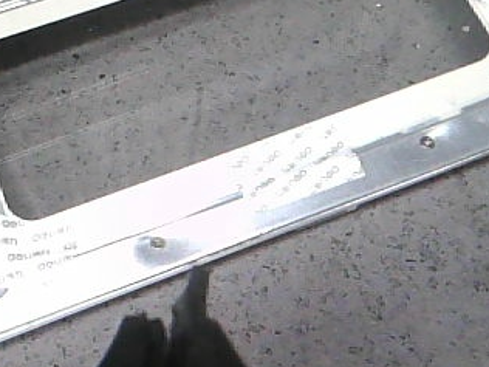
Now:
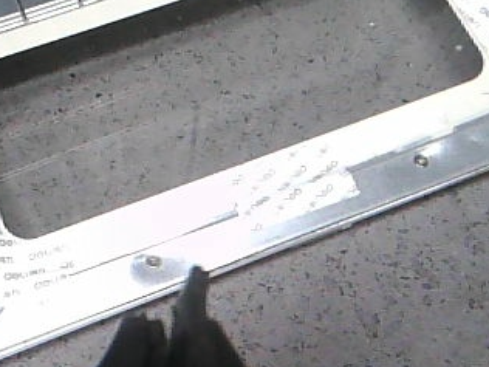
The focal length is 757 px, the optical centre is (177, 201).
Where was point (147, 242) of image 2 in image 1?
[151, 223]
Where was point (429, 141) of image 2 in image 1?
[436, 123]
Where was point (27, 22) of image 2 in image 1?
[30, 1]
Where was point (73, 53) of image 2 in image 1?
[76, 33]
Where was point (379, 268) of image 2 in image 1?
[384, 251]
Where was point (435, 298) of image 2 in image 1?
[441, 280]
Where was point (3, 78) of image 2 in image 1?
[6, 58]
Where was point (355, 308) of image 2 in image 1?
[360, 291]
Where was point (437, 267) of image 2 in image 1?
[442, 249]
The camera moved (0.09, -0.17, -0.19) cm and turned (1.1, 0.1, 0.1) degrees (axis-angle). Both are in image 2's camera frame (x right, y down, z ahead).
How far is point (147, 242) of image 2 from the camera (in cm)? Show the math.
Match in image 1: (151, 223)
Lens distortion: small
Corrected for the turn = (151, 223) rotated by (-1.1, -0.1, -0.1) degrees = (150, 238)
Shift in y = 238 - 242 = -4 px, too small to triangulate
Estimated depth ~ 30.2 cm
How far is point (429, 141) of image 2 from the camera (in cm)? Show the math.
Match in image 1: (436, 123)
Lens distortion: small
Corrected for the turn = (436, 123) rotated by (-1.1, -0.1, -0.1) degrees = (434, 137)
Shift in x = 434 - 429 = 5 px, too small to triangulate
Estimated depth ~ 31.9 cm
